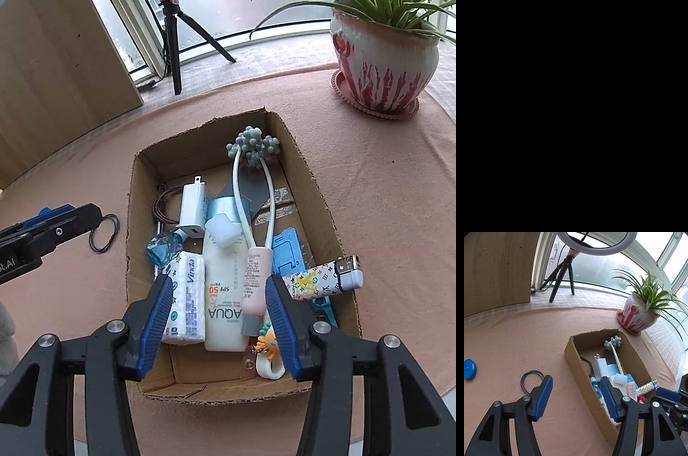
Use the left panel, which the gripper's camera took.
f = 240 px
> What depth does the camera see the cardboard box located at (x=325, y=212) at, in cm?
17.4
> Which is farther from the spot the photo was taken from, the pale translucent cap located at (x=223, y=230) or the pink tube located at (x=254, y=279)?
pale translucent cap
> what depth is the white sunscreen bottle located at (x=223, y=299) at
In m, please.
0.190
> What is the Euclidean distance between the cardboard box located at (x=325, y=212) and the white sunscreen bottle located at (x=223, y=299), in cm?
10.6
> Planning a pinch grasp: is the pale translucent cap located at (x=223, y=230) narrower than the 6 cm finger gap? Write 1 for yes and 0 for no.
1
